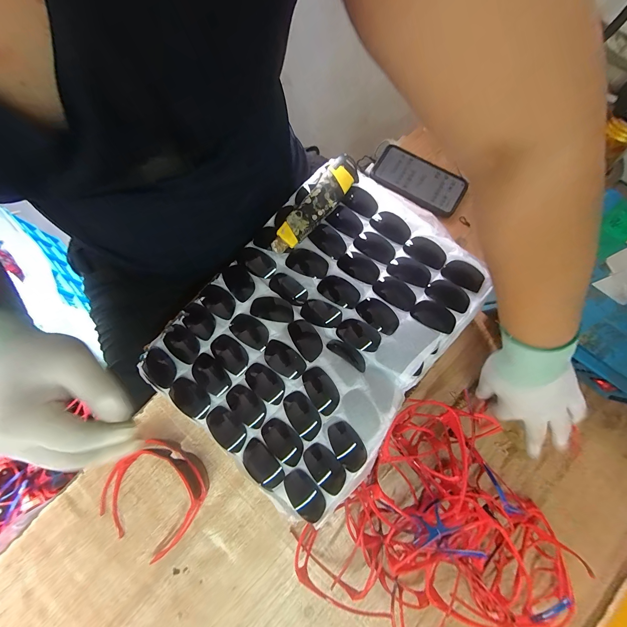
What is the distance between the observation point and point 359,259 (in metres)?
0.401

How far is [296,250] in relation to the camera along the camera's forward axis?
380 millimetres

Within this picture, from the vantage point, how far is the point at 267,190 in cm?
40.3

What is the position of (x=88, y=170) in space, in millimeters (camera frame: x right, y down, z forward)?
(-189, -120, 239)

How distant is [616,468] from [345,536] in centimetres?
43.0

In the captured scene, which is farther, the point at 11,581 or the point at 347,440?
the point at 11,581

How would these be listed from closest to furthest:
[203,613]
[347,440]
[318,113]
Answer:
[347,440], [203,613], [318,113]

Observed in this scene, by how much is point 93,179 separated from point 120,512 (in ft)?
1.472

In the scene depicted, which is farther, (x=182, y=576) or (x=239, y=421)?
(x=182, y=576)

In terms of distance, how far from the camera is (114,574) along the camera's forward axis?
40.2 cm

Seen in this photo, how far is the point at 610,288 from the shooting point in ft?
1.207

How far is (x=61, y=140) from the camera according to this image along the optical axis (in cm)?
21.1

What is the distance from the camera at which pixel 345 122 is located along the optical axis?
0.870 metres

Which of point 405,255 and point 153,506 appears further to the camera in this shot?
point 153,506

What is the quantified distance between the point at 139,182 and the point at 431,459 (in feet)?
1.656

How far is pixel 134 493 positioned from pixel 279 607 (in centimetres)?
26.1

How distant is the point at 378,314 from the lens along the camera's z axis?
0.386 m

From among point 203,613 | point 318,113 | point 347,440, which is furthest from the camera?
point 318,113

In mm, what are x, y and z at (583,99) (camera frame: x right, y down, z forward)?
(164, -131, 173)

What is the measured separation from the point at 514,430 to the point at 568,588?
7.43 inches

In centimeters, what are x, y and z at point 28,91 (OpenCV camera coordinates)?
(-18.0, -14.1, 18.0)

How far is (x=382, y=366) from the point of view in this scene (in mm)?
351

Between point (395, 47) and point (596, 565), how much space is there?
2.240ft
